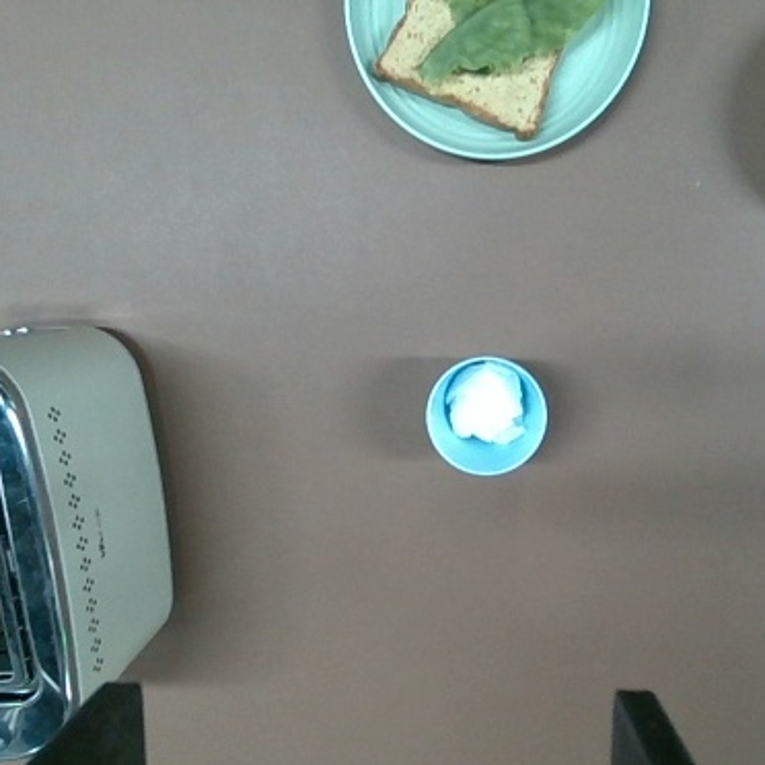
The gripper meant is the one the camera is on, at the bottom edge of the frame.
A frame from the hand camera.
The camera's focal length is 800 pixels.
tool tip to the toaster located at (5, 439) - 35.4 centimeters
